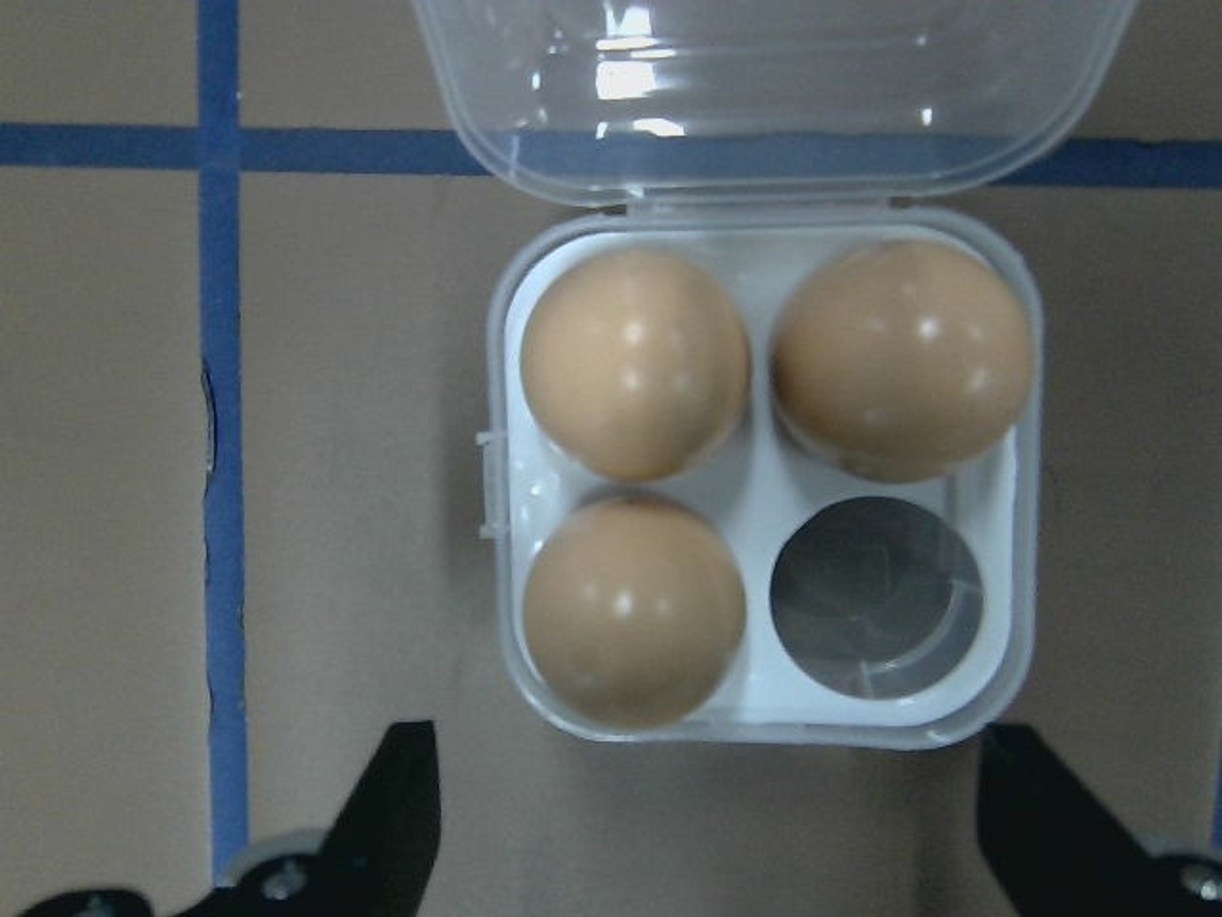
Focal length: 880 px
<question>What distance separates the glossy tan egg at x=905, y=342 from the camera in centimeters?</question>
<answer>around 13.8 cm</answer>
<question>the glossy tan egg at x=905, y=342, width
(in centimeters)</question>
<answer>around 4.2 cm</answer>
